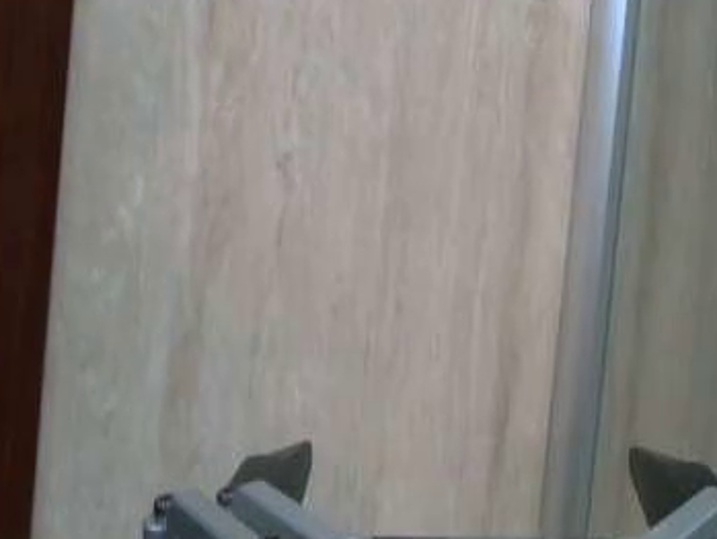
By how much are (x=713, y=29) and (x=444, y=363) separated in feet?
1.528

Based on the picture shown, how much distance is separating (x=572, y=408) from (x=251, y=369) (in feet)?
1.119

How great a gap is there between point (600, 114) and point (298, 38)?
0.329 metres

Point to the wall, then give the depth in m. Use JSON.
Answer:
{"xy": [471, 474], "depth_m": 0.595}

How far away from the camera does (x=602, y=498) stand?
647mm

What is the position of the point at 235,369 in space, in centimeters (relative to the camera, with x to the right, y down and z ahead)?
(-8.0, 5.0, 45.8)

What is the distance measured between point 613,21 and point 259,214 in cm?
39.4

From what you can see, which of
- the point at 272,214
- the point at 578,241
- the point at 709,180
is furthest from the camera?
the point at 709,180

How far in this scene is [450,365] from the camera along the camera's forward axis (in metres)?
0.568

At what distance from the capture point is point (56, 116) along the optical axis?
1.228ft

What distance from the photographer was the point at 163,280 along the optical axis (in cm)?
42.7

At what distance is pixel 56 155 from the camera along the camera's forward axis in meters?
0.376

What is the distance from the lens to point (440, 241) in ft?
1.804

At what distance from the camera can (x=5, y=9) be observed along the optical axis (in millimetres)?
360

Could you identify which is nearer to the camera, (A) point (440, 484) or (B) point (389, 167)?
(B) point (389, 167)

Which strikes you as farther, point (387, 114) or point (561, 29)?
point (561, 29)

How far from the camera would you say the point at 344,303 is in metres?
0.502

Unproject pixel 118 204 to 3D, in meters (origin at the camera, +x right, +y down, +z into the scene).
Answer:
(-0.140, -0.029, 0.409)
